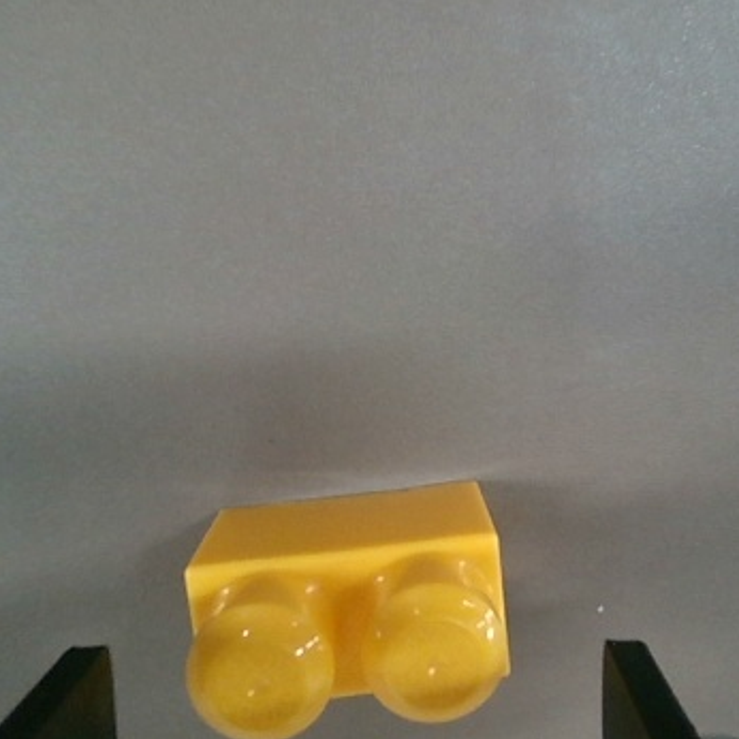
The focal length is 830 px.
[request] Would you mind estimating how wide the block at (325, 599) is? (in centimetres) Leave out the unit.
[reply] 5.8
